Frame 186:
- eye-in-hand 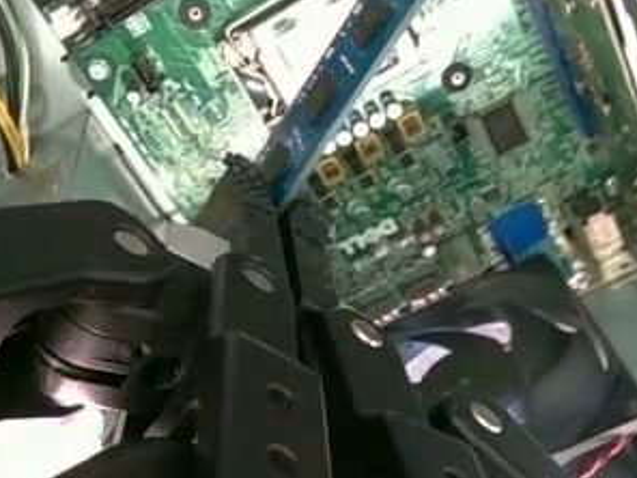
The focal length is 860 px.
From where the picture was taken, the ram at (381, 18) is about 0.161 m away.
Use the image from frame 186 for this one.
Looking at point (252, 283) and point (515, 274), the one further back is point (515, 274).
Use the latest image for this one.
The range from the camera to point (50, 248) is 0.101 m.
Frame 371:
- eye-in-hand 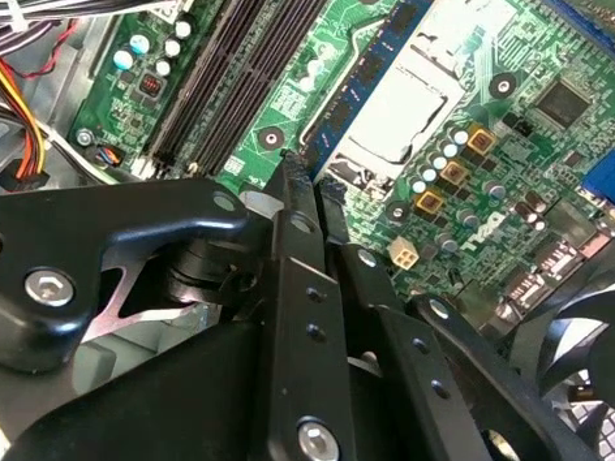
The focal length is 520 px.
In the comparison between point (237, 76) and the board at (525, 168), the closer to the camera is point (237, 76).
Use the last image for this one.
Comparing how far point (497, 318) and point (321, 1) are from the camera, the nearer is point (321, 1).
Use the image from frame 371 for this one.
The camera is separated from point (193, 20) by 0.199 m.
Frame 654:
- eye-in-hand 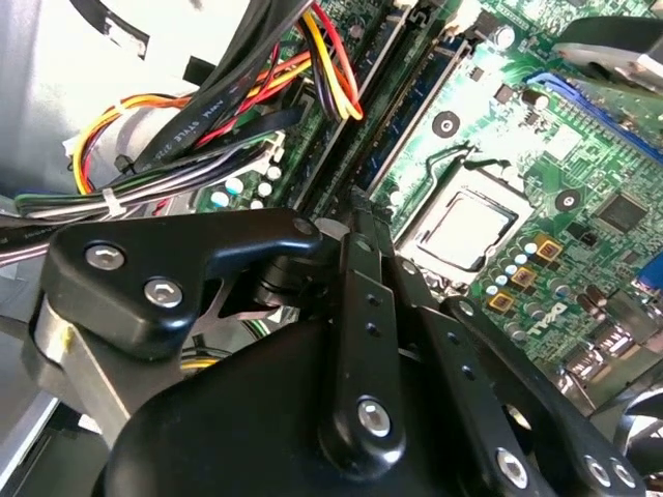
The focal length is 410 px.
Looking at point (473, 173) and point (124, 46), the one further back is point (473, 173).
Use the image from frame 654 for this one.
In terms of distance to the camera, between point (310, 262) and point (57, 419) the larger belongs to point (57, 419).
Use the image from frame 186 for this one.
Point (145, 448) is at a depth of 0.083 m.
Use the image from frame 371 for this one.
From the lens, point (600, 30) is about 0.215 m away.
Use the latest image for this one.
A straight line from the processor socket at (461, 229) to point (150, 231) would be 0.151 m long.
